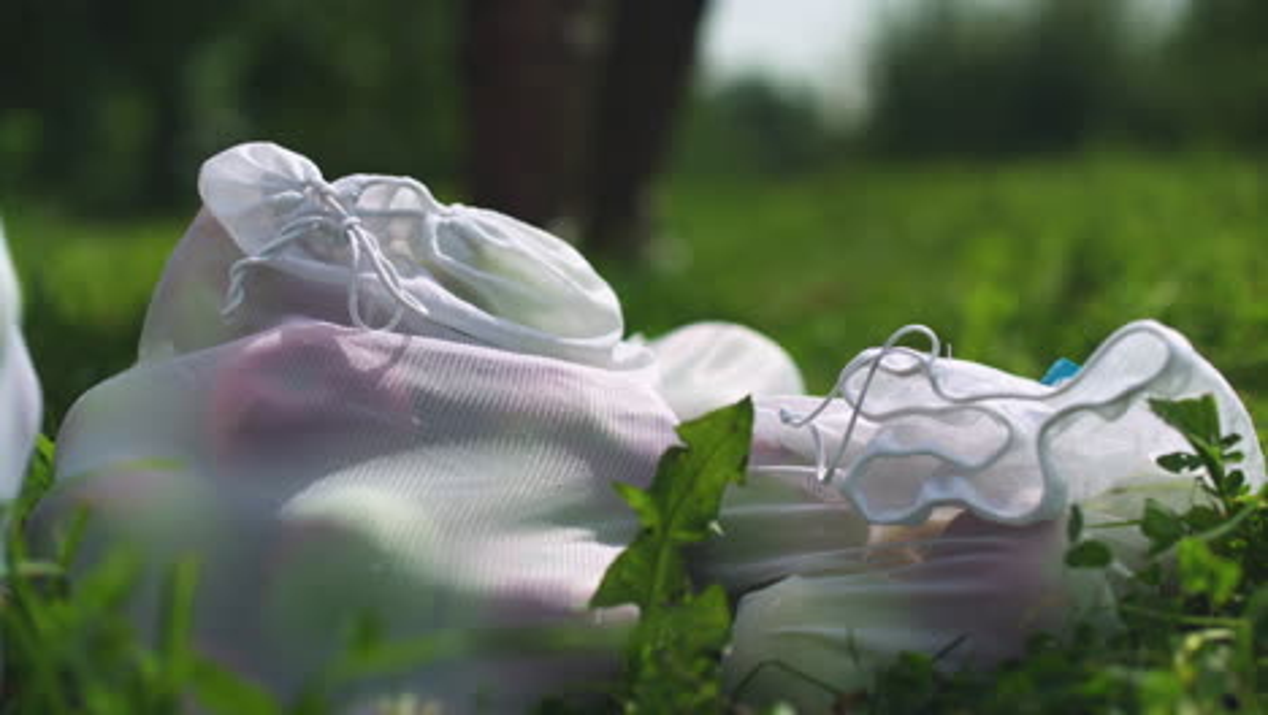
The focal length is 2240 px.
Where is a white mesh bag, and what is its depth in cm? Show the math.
Pixel: (375, 426)
Edges: (142, 345), (635, 524)
Apparent size = √((635 − 142)² + (524 − 345)²) = 524 px
Real size ≈ 18.0 cm
Depth = focal length × real size ÷ apparent size = 2240 × 18.0 ÷ 524 = 76.9 cm
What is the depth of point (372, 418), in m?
0.767
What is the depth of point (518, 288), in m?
0.834
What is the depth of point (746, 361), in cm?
103.0
